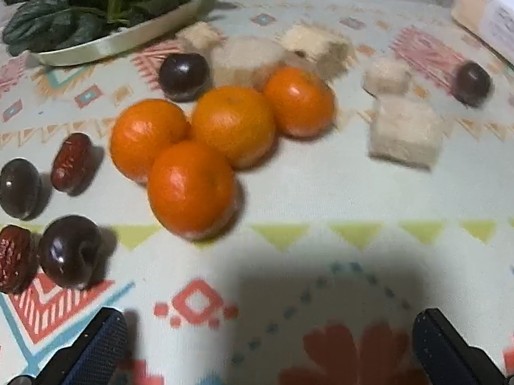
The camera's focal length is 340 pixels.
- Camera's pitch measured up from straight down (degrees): 36
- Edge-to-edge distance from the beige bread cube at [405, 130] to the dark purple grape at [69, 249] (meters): 0.117
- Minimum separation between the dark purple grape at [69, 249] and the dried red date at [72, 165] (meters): 0.032
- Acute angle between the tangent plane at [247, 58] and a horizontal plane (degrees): 5
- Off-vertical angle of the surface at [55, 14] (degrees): 41
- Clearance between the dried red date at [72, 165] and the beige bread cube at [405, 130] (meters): 0.129
